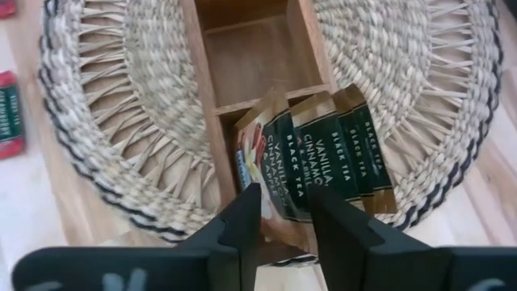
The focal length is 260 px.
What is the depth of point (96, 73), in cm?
20.1
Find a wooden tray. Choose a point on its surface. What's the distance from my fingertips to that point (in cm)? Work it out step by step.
Where the fingertips would meet: pixel (284, 192), depth ~ 10.9 cm
Wooden tray: pixel (255, 37), depth ~ 20.0 cm
Ahead = object depth - fingertip depth = 20.0 - 10.9 = 9.1 cm
Right of the fingertips ~ -1.3 cm
Down from the fingertips ~ -10.2 cm
Straight-line distance = sqrt(ahead**2 + right**2 + down**2) = sqrt(9.1**2 + (-1.3)**2 + (-10.2)**2) = 13.7 cm
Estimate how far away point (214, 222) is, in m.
0.071
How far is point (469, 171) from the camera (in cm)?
20.2
